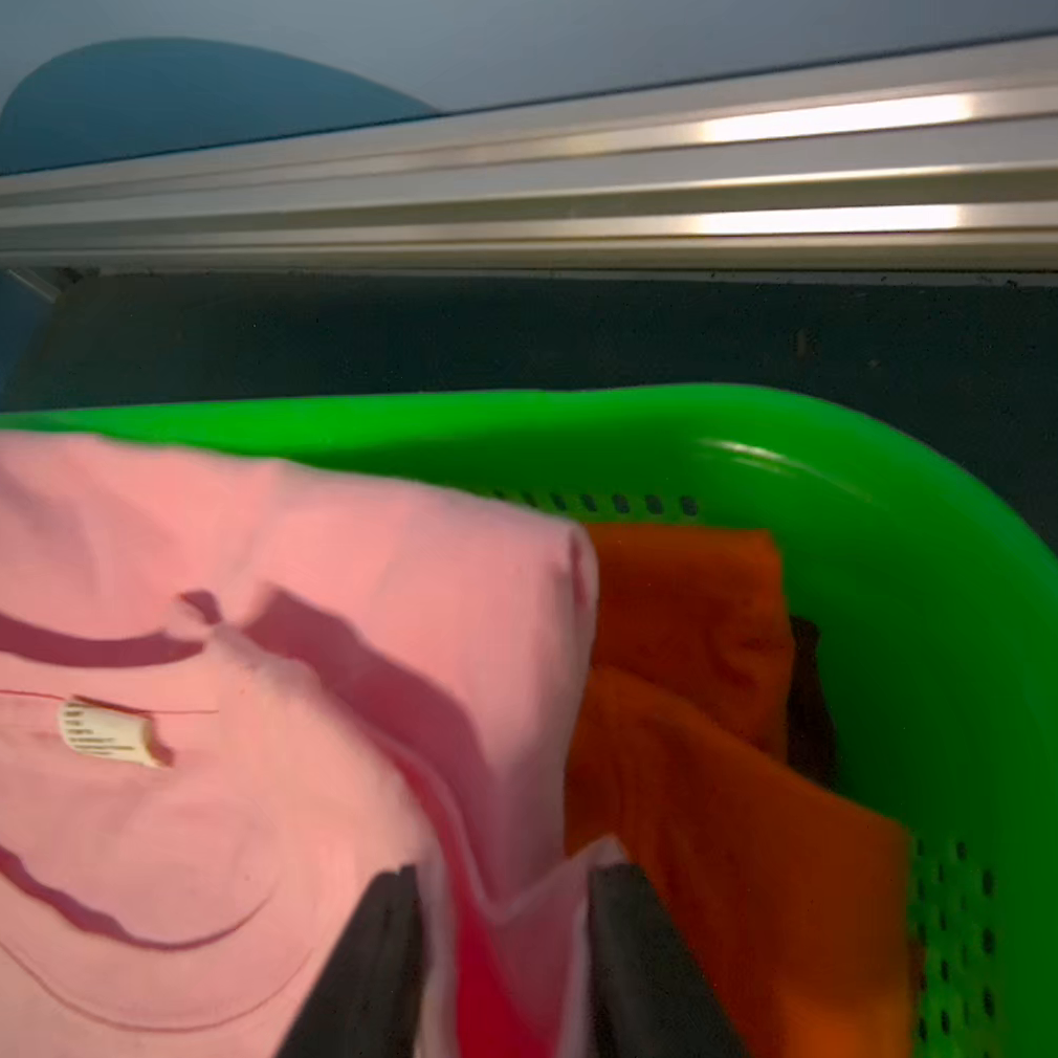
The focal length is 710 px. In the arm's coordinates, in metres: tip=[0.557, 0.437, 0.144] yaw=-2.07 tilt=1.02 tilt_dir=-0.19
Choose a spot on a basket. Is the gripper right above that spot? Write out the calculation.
Basket: pixel (993, 729)
Where the gripper would land: (485, 936)
Error right in the image ~ 0.070 m
Error up in the image ~ 0.028 m
Image right, in the arm's axes = (cos(yaw), sin(yaw)) = (cos(-2.07), sin(-2.07)) = (-0.479, -0.878)
Image up, in the arm's axes = (-sin(yaw), cos(yaw)) = (0.878, -0.479)
Move = error right * image right + error up * image up = 0.070 * (-0.479, -0.878) + 0.028 * (0.878, -0.479) = (-0.009, -0.075) m
Goal = tip + move = (0.557, 0.437) + (-0.009, -0.075) = (0.548, 0.362) m
Length of the move = sqrt((-0.009)**2 + (-0.075)**2) = 0.076 m
Lined up (within 0.02 m)? 0.076 >= 0.02, so no
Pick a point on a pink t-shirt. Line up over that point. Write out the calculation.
Pink t-shirt: pixel (43, 930)
Where the gripper would land: (485, 936)
Error right in the image ~ -0.156 m
Error up in the image ~ -0.001 m
Image right, in the arm's axes = (cos(yaw), sin(yaw)) = (cos(-2.07), sin(-2.07)) = (-0.479, -0.878)
Image up, in the arm's axes = (-sin(yaw), cos(yaw)) = (0.878, -0.479)
Move = error right * image right + error up * image up = -0.156 * (-0.479, -0.878) + (-0.001) * (0.878, -0.479) = (0.074, 0.137) m
Goal = tip + move = (0.557, 0.437) + (0.074, 0.137) = (0.631, 0.574) m
Length of the move = sqrt(0.074**2 + 0.137**2) = 0.156 m
Lined up before moving (within 0.02 m)? 0.156 >= 0.02, so no
